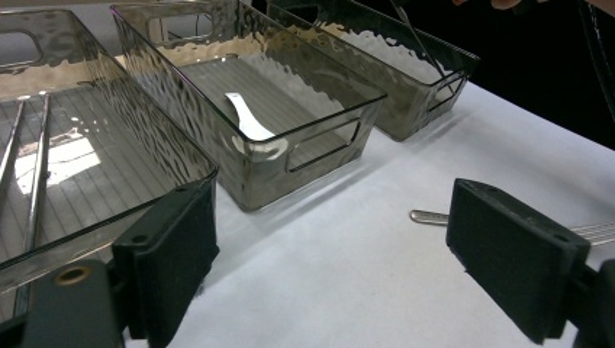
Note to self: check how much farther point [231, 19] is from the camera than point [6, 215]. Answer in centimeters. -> 19.9
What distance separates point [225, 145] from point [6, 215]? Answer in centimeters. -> 15.7
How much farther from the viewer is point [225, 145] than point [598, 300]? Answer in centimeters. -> 17.8
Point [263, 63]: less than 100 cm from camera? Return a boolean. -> true
